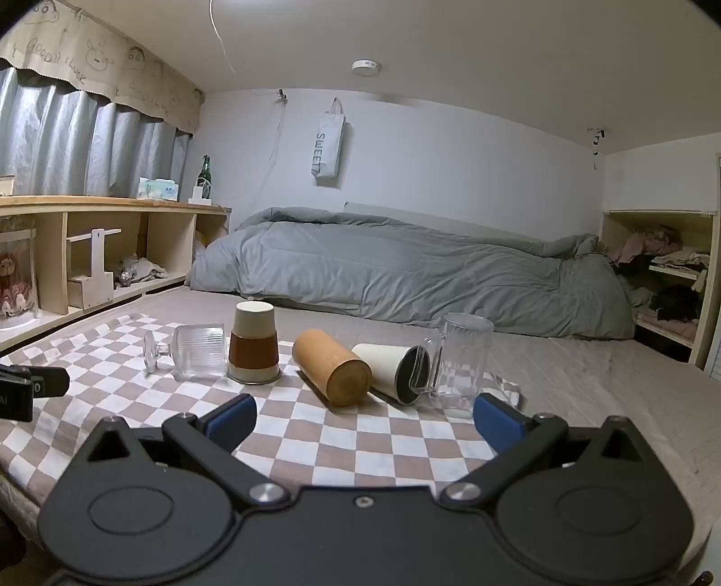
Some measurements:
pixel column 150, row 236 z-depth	1.179 m.
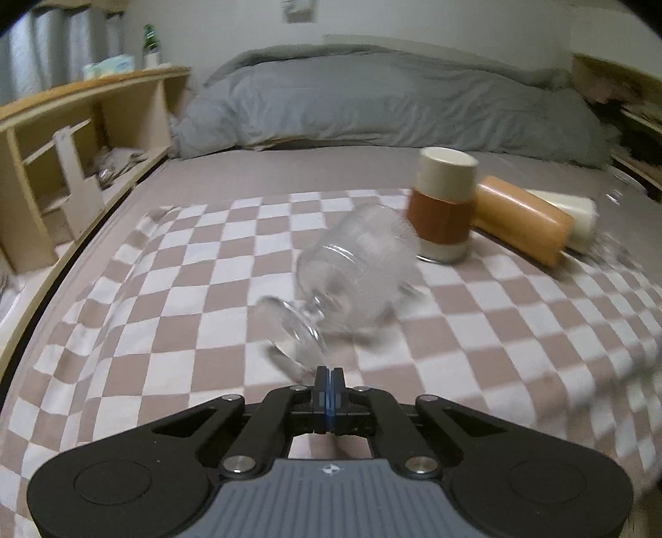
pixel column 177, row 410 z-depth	0.181 m.
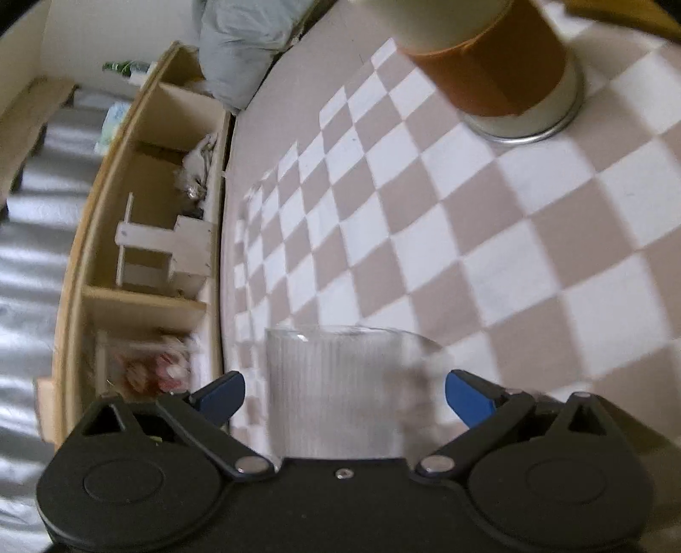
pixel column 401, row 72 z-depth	0.195 m.
